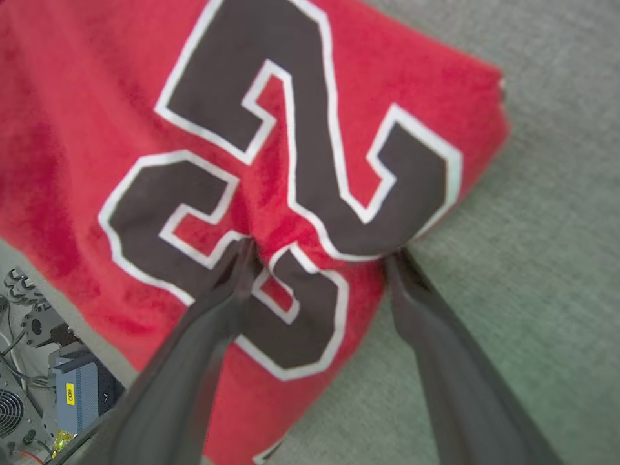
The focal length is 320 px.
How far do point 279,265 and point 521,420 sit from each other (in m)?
0.067

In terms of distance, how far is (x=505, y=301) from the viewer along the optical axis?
8.9 cm

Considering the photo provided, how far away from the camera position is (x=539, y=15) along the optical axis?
79 mm

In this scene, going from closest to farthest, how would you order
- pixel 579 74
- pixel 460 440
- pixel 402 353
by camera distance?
1. pixel 460 440
2. pixel 579 74
3. pixel 402 353

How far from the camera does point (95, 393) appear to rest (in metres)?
0.432

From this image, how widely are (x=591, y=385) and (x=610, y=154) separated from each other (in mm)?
63

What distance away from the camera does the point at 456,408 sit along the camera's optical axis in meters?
0.060

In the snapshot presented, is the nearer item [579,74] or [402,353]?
[579,74]

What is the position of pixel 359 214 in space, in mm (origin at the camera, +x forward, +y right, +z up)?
(83, 13, 5)

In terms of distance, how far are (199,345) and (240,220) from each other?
0.147ft

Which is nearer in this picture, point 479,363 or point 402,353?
point 479,363

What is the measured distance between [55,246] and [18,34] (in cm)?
8.1

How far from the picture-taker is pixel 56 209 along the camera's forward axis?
0.401 ft

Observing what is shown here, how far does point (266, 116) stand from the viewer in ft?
0.308

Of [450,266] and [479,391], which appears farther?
[450,266]

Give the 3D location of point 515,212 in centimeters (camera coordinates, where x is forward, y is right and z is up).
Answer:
(8.5, 5.7, 0.6)

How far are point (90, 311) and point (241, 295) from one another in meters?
0.078

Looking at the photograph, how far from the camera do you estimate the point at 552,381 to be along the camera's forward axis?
0.087 m

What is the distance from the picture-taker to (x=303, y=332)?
97 mm

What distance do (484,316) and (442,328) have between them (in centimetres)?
2.9

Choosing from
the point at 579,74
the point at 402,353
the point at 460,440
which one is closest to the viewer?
the point at 460,440

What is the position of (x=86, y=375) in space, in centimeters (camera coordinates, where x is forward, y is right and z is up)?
(43.1, -30.7, -19.7)

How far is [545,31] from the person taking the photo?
3.11 inches
